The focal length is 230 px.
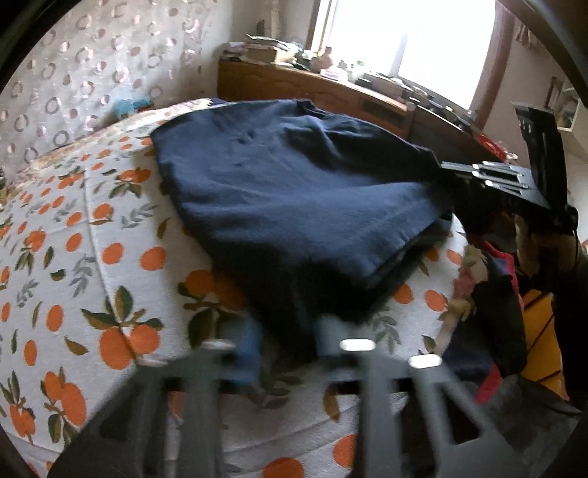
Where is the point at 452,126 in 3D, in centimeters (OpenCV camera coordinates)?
(48.5, -36.3, 47.4)

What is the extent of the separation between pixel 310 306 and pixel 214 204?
9.4cm

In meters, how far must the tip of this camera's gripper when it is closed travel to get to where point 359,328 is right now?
0.046

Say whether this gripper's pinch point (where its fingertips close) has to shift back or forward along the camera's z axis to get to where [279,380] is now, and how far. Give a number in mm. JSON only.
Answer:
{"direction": "back", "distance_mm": 26}

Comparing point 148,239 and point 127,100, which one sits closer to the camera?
point 148,239

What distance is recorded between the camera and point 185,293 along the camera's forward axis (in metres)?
0.126

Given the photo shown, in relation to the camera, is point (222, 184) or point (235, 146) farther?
point (235, 146)

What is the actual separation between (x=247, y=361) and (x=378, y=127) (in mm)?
267

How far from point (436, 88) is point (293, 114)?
1.500m

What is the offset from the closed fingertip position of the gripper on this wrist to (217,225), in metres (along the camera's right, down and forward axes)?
(-0.042, -0.049, 0.001)

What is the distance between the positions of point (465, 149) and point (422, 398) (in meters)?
0.762

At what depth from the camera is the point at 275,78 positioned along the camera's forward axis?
1.256m

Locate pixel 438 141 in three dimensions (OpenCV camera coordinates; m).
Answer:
(0.472, -0.342, 0.548)

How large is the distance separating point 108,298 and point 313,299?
12.7cm

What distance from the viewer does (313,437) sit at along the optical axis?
0.085m

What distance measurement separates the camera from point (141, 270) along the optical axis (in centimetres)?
12.8

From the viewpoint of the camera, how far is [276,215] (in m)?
0.127

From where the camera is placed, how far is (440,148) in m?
0.562

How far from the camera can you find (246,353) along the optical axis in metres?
0.075

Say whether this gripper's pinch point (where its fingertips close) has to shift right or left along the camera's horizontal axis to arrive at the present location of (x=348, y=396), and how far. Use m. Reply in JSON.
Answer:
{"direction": "right", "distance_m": 0.032}

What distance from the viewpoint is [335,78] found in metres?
1.090

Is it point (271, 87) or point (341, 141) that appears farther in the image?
point (271, 87)

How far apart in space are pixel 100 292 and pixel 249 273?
0.344ft

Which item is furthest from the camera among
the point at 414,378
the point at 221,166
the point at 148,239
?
the point at 221,166

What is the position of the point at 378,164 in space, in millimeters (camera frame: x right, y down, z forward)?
(96, -90, 220)

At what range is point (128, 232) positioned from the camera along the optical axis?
14.5 centimetres

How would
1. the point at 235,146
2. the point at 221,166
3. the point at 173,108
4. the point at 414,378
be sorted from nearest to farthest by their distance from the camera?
the point at 414,378
the point at 221,166
the point at 235,146
the point at 173,108
